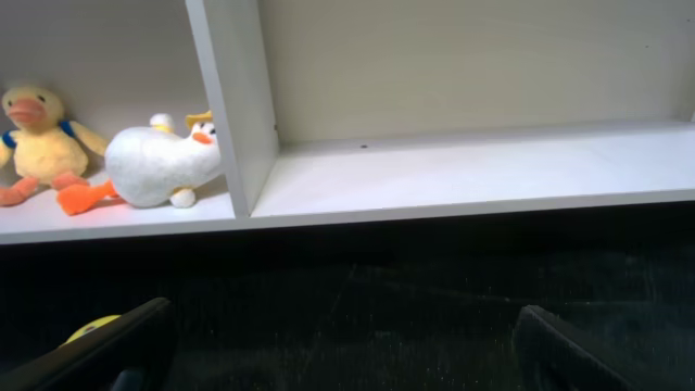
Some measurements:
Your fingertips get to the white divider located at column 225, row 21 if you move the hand 10 cm left, 6 cm up and 24 cm forward.
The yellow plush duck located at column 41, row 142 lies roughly 44 cm from the fingertips.
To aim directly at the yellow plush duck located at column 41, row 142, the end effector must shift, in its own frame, down.
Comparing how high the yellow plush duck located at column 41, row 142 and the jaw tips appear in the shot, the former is higher.
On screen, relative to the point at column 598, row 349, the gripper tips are higher.
